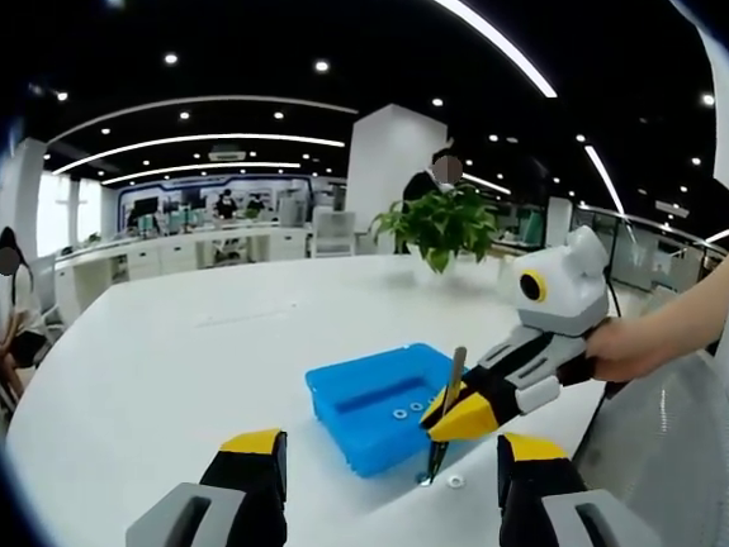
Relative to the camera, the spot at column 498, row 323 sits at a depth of 55.8 centimeters.
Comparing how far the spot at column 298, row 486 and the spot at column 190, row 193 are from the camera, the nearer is the spot at column 298, row 486.
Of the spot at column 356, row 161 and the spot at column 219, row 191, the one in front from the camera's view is the spot at column 356, row 161.
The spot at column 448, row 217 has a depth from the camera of 71.0 centimeters.
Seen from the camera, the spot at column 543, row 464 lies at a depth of 5.8 centimeters.
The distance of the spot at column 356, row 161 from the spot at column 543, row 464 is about 383.9 centimeters.
